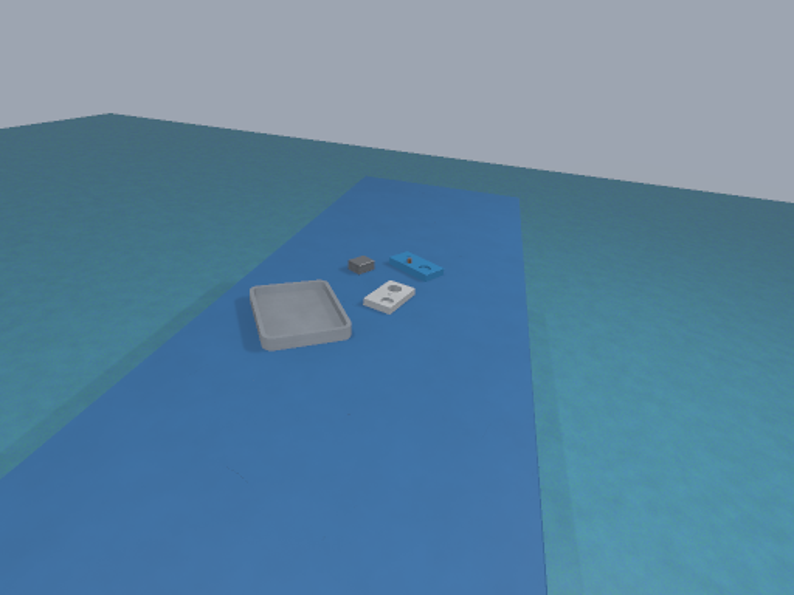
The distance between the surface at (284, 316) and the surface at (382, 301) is 169 millimeters.
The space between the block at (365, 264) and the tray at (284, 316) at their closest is 94 millimeters.
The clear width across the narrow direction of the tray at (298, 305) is 120 millimeters.
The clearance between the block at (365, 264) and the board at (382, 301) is 69 millimeters.
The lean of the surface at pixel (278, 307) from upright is 90 deg.
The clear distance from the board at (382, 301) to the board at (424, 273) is 60 millimeters.
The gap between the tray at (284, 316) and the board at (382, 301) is 47 millimeters.
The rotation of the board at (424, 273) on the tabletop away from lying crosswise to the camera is 45 deg.
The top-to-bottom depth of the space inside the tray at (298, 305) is 14 millimeters.
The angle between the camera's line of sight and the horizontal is 28 deg.
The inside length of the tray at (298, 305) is 151 millimeters.
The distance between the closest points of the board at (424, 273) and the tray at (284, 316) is 178 millimeters.
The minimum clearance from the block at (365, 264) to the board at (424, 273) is 45 millimeters.
